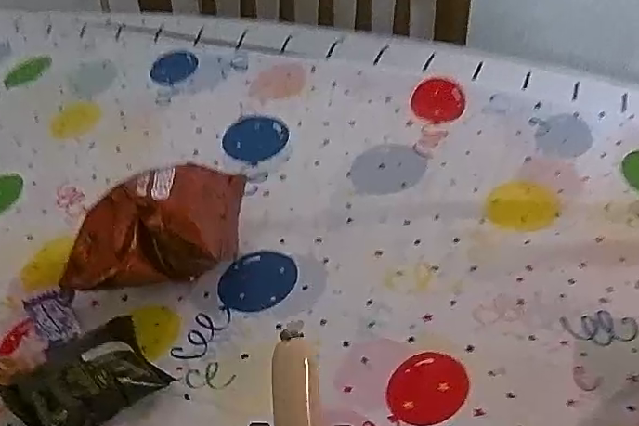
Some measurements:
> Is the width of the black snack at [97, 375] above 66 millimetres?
No
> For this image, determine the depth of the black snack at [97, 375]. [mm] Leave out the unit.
297
